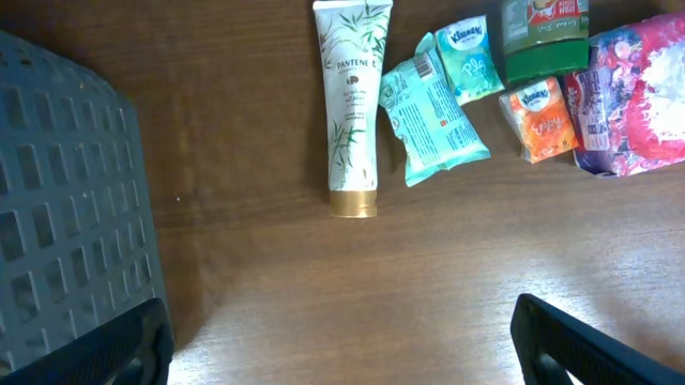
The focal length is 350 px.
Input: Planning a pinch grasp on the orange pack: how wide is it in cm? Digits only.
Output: 5.5
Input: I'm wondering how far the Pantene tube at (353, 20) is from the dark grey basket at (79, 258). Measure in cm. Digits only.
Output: 29.9
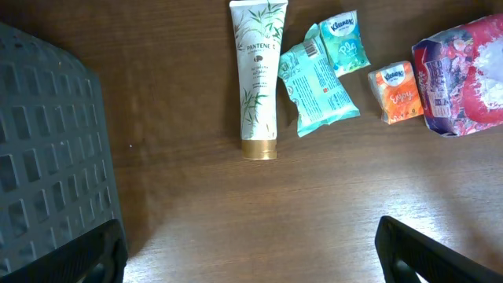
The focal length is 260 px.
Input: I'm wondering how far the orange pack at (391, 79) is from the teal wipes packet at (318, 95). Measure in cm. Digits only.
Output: 10.3
